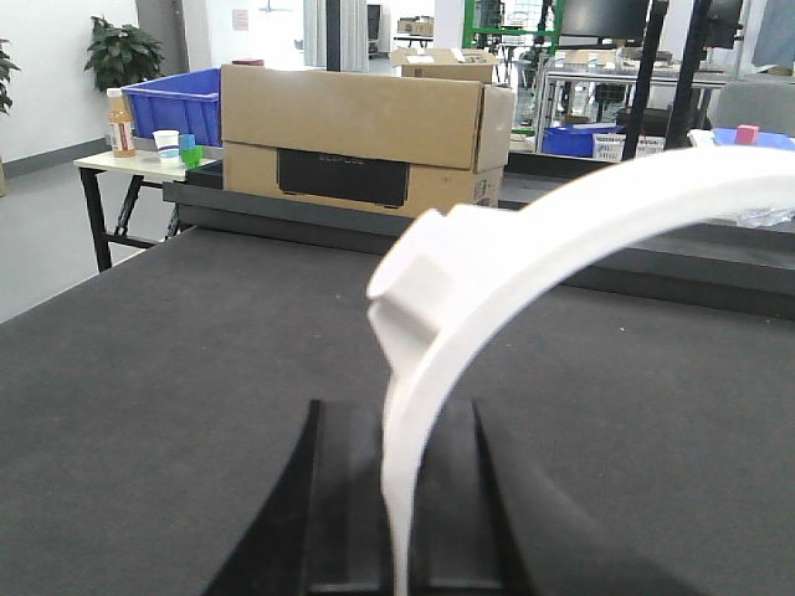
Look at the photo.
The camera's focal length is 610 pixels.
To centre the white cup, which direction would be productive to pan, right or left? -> left
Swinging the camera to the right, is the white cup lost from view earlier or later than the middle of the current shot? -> earlier
